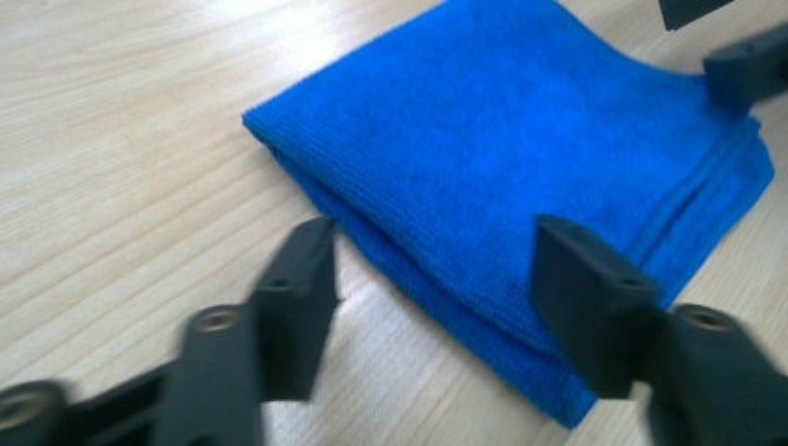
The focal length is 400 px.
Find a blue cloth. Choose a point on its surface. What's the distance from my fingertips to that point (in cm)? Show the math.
Where the fingertips would meet: pixel (428, 249), depth ≈ 11.4 cm
Blue cloth: pixel (482, 123), depth ≈ 15.9 cm
Ahead = object depth − fingertip depth = 15.9 − 11.4 = 4.5 cm
Right of the fingertips ≈ 2.5 cm
Down from the fingertips ≈ -4.7 cm
Straight-line distance = √(ahead² + right² + down²) = √(4.5² + 2.5² + (-4.7)²) = 7.0 cm
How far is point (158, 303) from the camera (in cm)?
12.8
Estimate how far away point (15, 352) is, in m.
0.12
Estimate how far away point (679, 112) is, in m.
0.17
